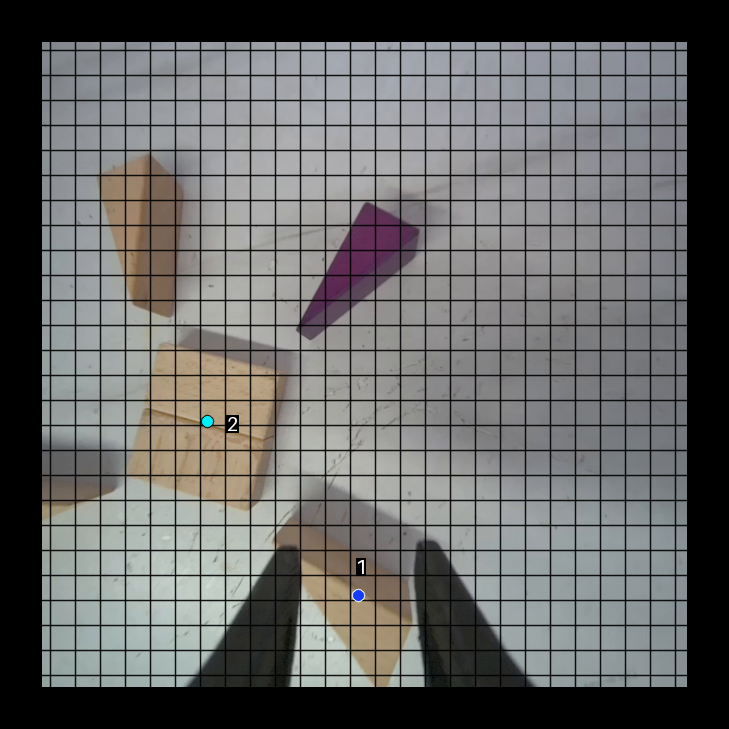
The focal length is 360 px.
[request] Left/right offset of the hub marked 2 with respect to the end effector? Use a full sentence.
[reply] Relative to the jaws, the side-to-side position of the hub marked 2 is 70 millimetres to the left.
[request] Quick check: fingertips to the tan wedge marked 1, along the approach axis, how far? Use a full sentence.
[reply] Along the gripper's pointing direction, the tan wedge marked 1 lies ahead of the fingertips by 25 millimetres.
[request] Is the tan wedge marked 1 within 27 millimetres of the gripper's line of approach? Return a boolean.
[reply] False
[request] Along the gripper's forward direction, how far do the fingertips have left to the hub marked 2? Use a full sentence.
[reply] Measured along the approach axis, the fingertips are short of the hub marked 2 by 76 millimetres.
